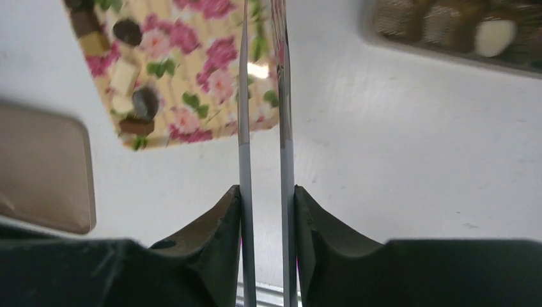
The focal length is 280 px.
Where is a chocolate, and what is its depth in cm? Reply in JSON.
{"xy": [126, 31], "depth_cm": 29.6}
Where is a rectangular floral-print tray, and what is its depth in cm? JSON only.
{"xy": [183, 55], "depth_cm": 30.4}
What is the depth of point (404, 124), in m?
0.303
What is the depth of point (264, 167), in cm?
34.7
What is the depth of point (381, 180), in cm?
33.1
